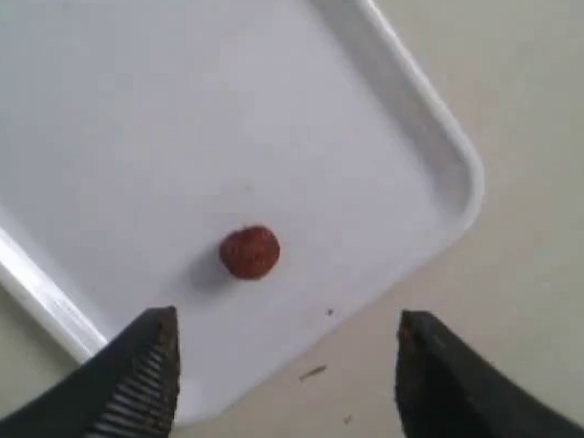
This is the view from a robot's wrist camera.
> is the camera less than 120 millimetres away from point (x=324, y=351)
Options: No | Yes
No
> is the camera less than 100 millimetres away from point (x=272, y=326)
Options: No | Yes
No
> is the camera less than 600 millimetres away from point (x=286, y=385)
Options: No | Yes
Yes
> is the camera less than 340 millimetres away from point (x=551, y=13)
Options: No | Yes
Yes
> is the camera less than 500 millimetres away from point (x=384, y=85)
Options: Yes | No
Yes
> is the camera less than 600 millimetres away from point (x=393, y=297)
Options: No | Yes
Yes
